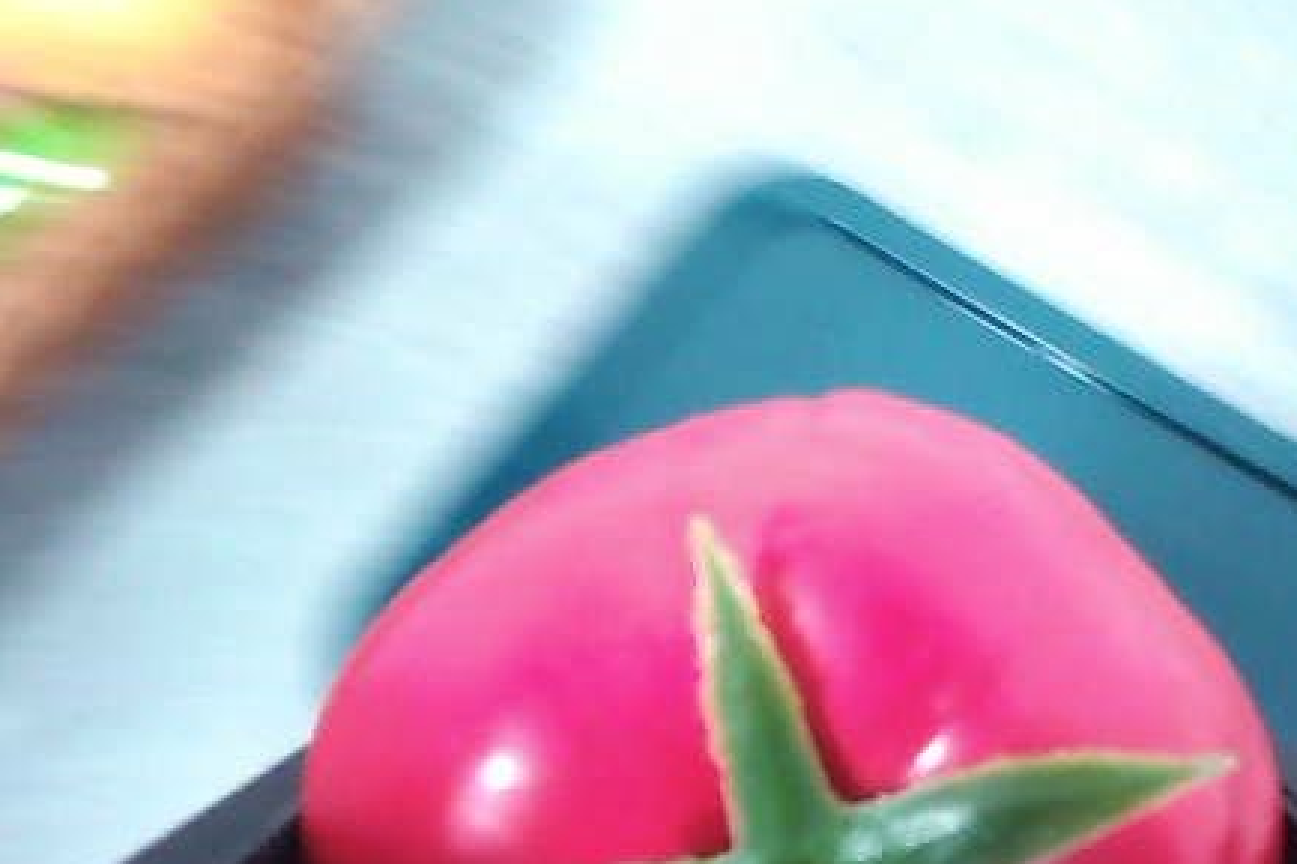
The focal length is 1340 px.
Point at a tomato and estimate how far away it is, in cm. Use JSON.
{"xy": [832, 829], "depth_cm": 8.4}
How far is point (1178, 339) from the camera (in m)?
0.31
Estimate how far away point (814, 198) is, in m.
0.33
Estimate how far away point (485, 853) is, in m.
0.09
